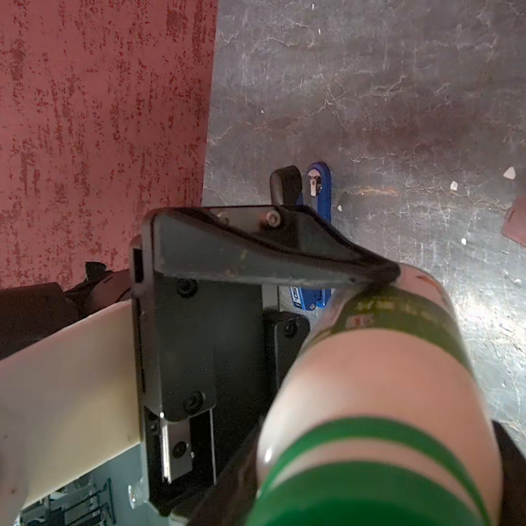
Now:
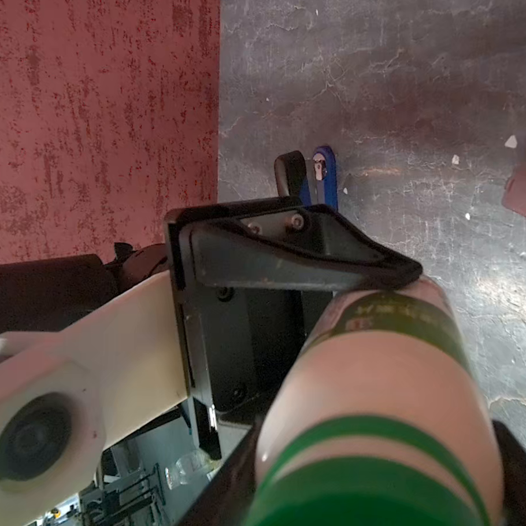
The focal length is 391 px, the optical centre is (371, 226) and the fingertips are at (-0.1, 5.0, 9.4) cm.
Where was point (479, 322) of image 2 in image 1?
[470, 345]
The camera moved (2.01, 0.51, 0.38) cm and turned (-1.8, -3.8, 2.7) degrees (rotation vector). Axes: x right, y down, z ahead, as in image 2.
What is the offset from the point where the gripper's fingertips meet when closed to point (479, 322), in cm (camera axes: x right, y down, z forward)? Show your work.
Match in image 1: (470, 345)
Lens distortion: small
Without the rotation = (470, 345) rotated by (1.8, 3.8, -2.7) degrees = (502, 328)
Parallax in x = 502 - 479 = 23 px
Pixels from centre = 502 - 371 = 131 px
Depth = (focal length · move right - pixels from centre · move ahead) / parallax = (391 · 2.01 - 131 · 0.38) / 23 = (785.91 - 49.78) / 23 = 736.13 / 23 = 32.0 cm
Right of the camera ≈ 8.9 cm
Down from the camera ≈ 7.4 cm
From the fingertips = (right, down, depth) - fingertips = (8.9, 7.4, 32.0) - (-0.1, 5.0, 9.4) = (9.0, 2.4, 22.6) cm
Would the fingertips close on that exact spot? no
